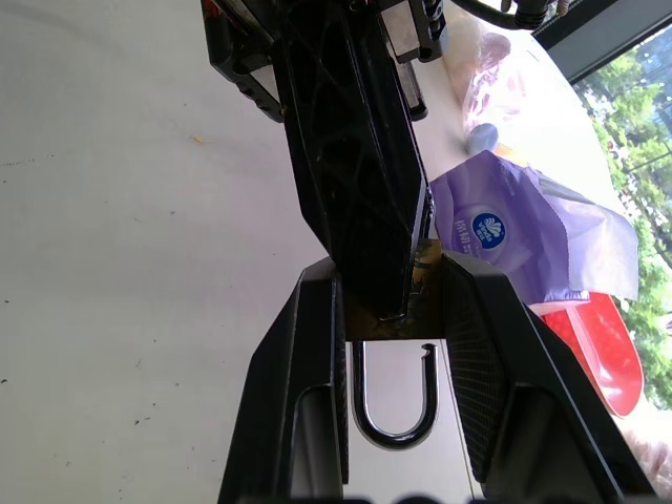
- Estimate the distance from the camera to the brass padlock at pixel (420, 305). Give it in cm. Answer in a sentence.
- The depth is 9.1 cm.
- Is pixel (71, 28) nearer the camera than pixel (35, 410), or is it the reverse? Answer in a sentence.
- Pixel (35, 410) is nearer.
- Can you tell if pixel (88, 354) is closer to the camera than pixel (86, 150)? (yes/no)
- Yes.
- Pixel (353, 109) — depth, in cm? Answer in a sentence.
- Its depth is about 8.9 cm.
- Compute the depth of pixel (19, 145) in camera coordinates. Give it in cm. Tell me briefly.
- Roughly 15.4 cm.
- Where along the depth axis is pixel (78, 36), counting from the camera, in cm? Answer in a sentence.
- That's 19.0 cm.
